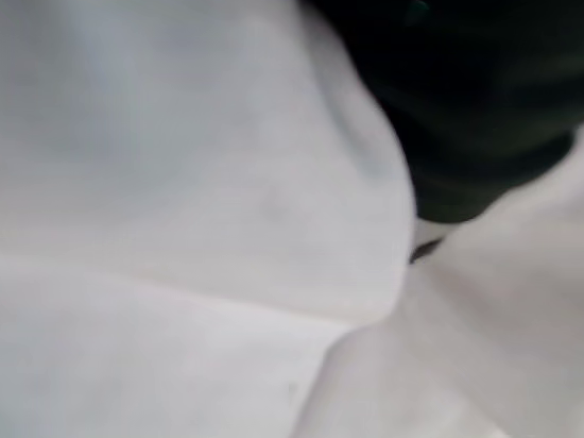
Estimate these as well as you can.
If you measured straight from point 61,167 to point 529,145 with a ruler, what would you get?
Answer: 9.1 centimeters.
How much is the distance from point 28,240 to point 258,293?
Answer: 4.9 centimeters.
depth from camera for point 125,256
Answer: 7.2 centimeters.
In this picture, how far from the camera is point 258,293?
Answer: 8.3 centimeters.
